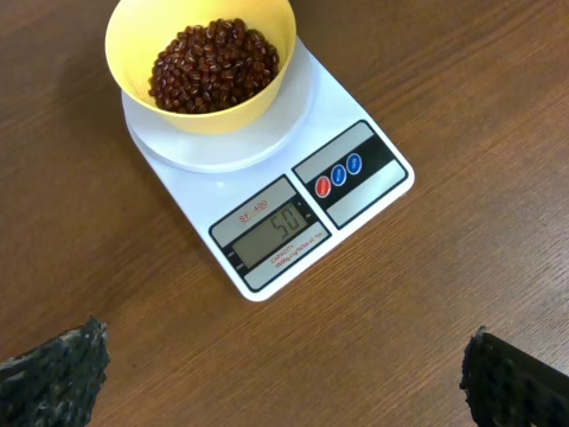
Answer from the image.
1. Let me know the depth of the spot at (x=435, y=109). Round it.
The spot at (x=435, y=109) sits about 0.31 m away.
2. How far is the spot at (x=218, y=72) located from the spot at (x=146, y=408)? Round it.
~0.23 m
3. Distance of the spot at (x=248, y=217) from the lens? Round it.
Close to 0.27 m.
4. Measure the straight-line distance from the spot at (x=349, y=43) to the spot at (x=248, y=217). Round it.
About 0.18 m, straight-line.
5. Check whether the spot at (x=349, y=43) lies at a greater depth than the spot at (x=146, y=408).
yes
